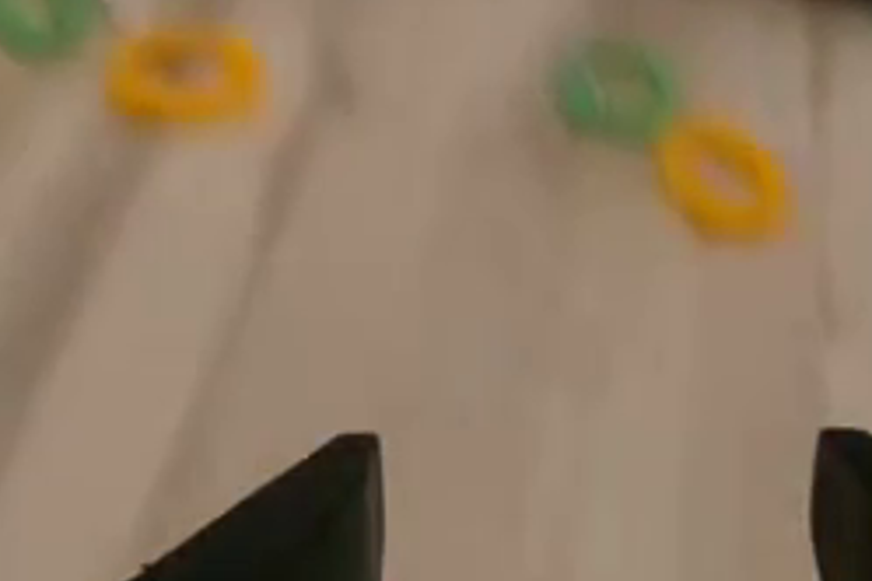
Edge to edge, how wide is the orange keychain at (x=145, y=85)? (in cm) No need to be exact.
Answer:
about 5cm
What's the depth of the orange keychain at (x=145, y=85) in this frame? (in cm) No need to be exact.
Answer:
about 39cm
